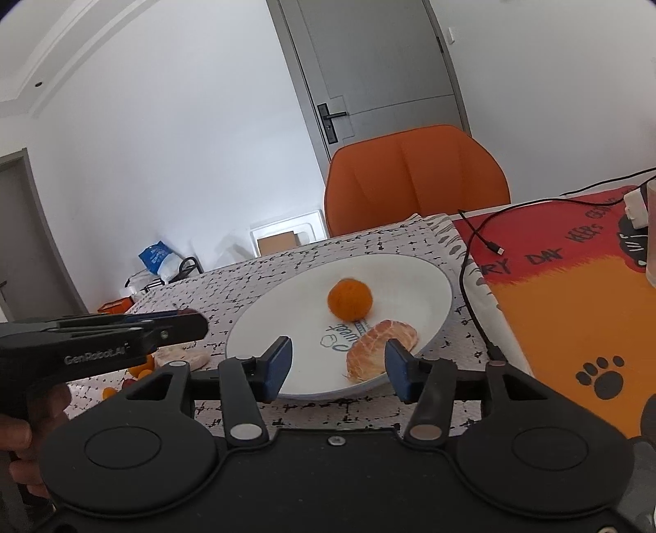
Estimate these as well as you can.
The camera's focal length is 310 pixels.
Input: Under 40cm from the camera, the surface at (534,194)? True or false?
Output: False.
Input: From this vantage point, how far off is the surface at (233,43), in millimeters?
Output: 1361mm.
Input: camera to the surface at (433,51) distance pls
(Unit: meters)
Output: 1.310m.
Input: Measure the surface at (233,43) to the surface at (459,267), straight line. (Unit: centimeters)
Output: 185.0cm.
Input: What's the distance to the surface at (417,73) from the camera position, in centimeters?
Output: 137.9cm.
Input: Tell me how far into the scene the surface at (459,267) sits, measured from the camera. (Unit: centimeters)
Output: 32.6cm.
